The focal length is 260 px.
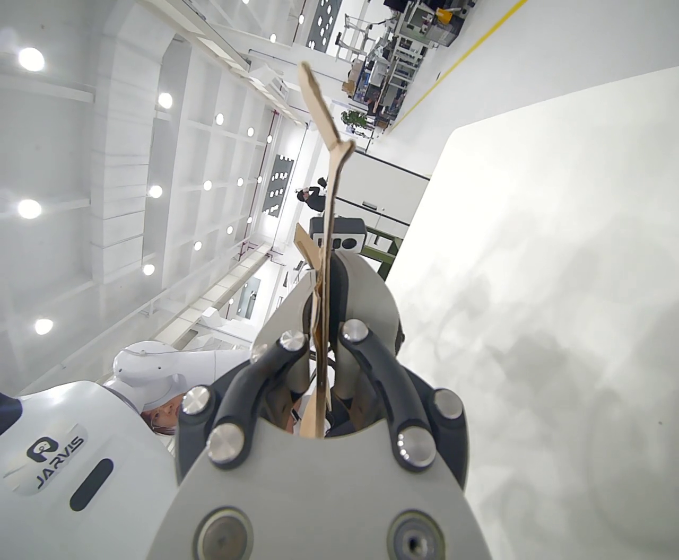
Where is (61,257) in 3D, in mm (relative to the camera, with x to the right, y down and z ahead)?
(-3824, -96, 3331)

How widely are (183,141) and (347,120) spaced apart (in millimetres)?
3325

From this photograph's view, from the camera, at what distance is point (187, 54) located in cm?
365.6

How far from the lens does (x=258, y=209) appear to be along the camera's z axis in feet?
20.909

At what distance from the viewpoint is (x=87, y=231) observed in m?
3.578

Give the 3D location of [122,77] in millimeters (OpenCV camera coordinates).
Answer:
(-2616, -2343, 2929)

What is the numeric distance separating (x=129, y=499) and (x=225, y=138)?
596.3 centimetres

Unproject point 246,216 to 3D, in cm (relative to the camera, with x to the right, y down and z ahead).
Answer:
(-219.7, -125.5, 648.1)

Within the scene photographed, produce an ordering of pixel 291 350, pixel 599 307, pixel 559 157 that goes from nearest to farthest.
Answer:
pixel 291 350 < pixel 599 307 < pixel 559 157

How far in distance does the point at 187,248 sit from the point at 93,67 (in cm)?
326.3

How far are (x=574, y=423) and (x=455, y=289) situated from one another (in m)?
0.216

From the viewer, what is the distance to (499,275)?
0.909 feet

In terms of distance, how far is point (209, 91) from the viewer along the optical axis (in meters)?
4.376

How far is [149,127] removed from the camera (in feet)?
11.661

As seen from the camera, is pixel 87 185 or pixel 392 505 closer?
pixel 392 505

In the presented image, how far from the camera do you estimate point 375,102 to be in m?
5.010

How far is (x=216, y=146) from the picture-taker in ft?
16.432

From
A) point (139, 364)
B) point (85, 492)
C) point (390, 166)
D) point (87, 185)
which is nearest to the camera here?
point (85, 492)

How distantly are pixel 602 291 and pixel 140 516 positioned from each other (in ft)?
1.917

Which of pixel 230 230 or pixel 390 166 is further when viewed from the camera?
pixel 230 230

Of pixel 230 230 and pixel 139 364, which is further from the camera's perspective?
pixel 230 230

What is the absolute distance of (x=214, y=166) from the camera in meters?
5.149

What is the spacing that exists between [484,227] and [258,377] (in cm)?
35.4
